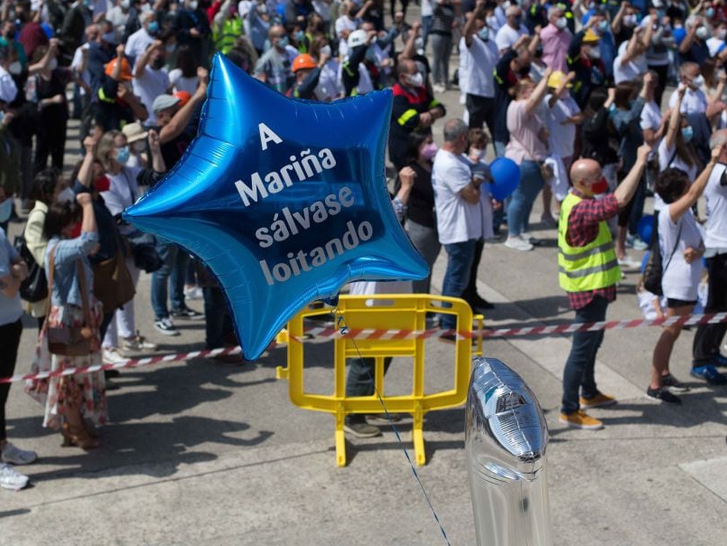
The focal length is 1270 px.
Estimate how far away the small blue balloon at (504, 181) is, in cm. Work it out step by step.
Edge pixels: (504, 156), (504, 201)
Physical size ≈ 36.0 cm
Apparent size = 201 − 156 = 45 px
Depth = focal length × physical size ÷ apparent size = 1270 × 36.0 ÷ 45 = 1016.0 cm
